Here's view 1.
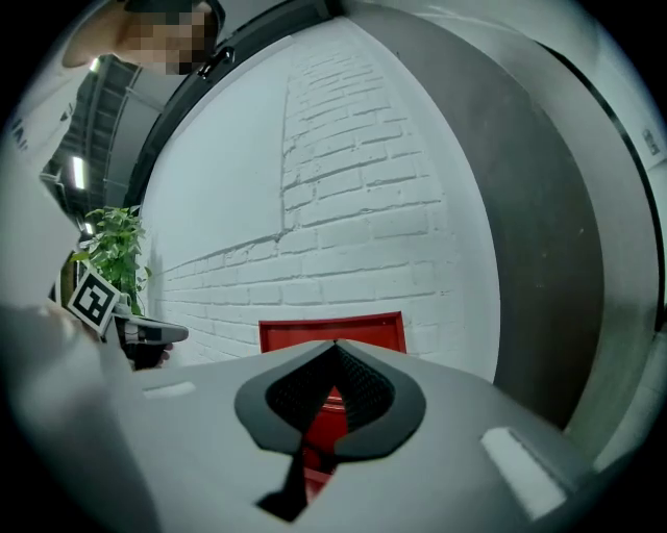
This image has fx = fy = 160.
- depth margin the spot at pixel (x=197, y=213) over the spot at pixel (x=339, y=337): 9.2 inches
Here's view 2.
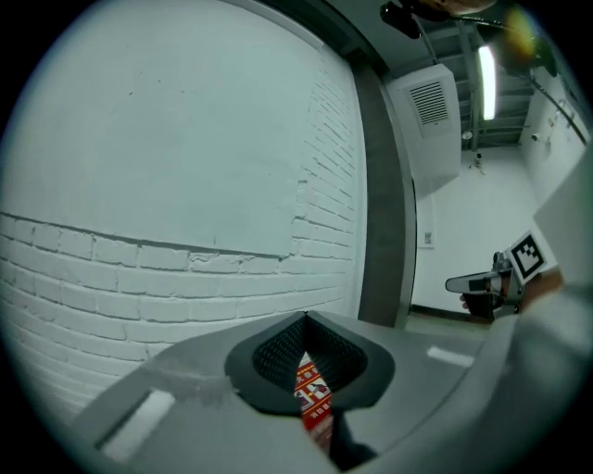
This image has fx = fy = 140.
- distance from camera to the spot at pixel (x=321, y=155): 21.0 inches
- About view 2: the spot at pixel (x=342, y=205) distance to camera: 24.2 inches
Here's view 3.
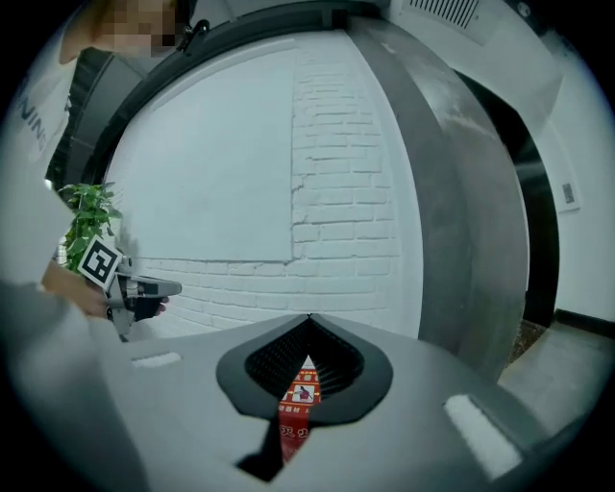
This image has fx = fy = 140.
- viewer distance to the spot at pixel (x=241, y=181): 21.1 inches
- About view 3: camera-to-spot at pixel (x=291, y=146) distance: 20.5 inches
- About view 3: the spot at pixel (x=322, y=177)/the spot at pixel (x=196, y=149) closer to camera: The spot at pixel (x=322, y=177)
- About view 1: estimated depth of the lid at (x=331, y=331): 13.5 inches
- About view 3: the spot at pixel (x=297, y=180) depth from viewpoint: 20.2 inches
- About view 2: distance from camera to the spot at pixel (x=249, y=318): 14.0 inches
